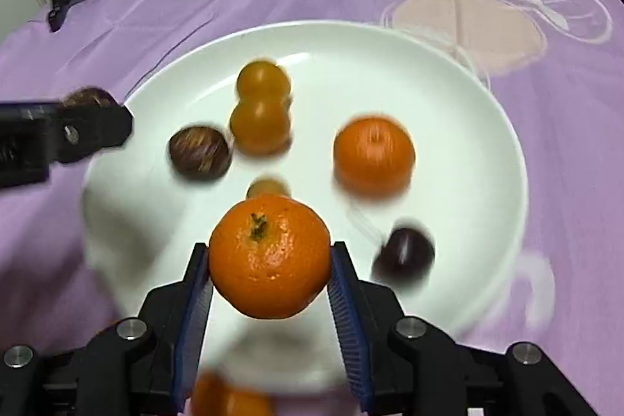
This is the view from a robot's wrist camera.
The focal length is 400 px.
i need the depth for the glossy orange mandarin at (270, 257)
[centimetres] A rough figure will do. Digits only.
11
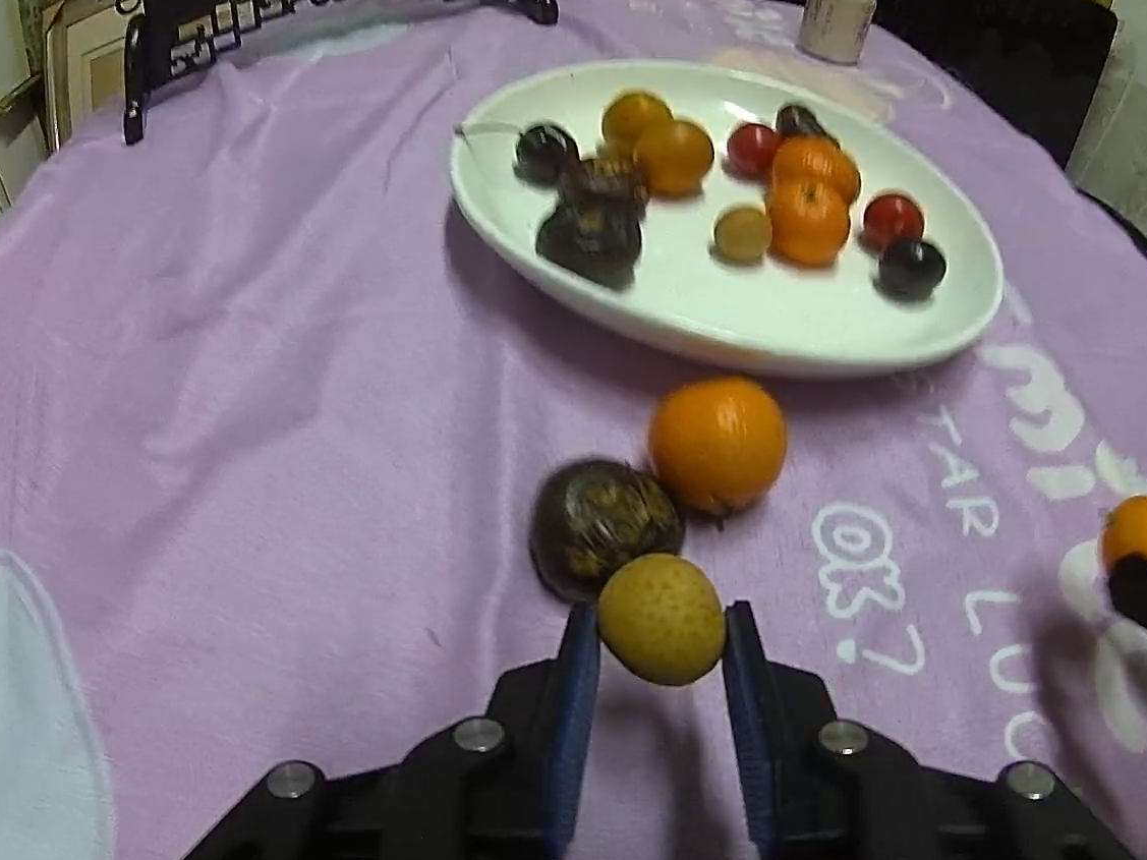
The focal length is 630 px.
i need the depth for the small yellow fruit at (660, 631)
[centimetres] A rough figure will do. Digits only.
11
